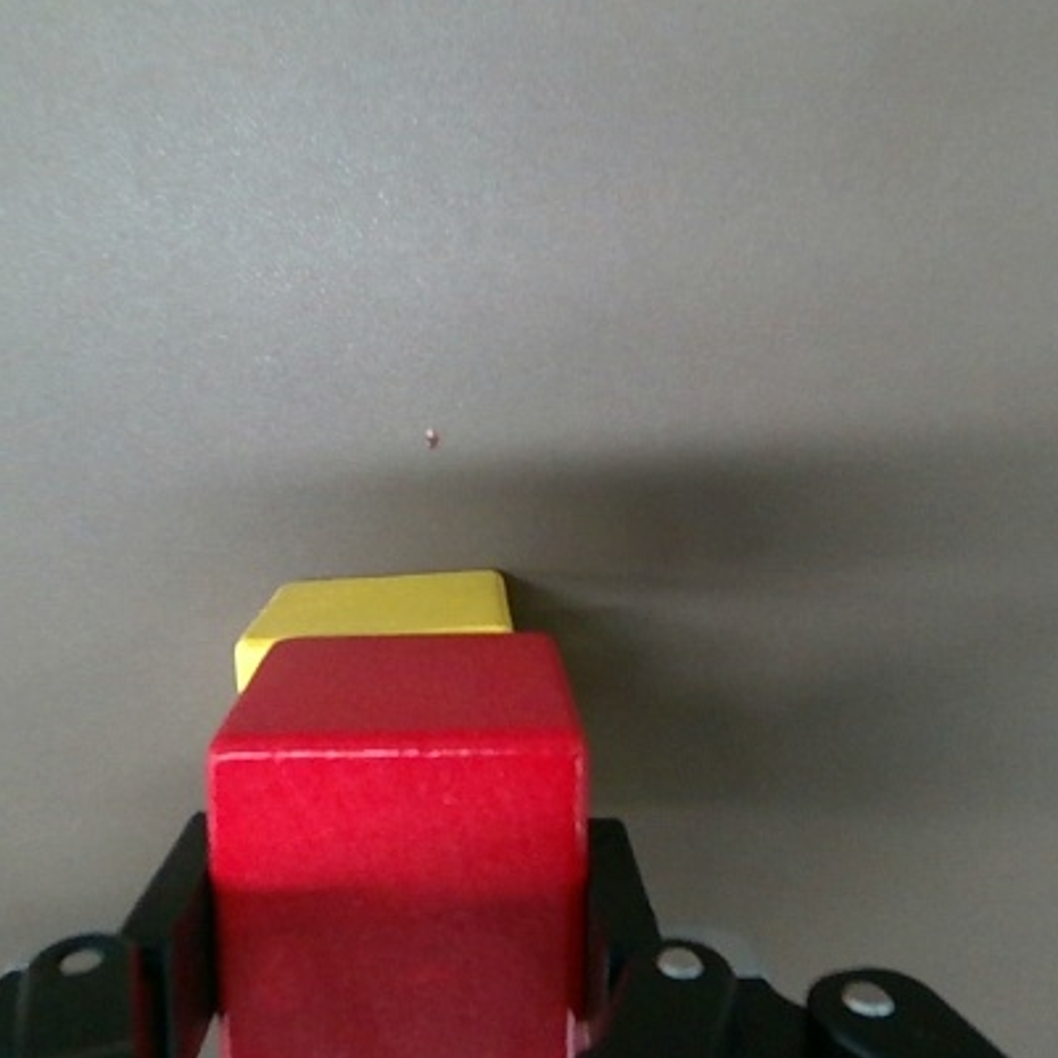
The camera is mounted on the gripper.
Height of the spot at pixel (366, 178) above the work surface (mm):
0
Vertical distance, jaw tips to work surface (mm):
69
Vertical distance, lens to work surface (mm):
224
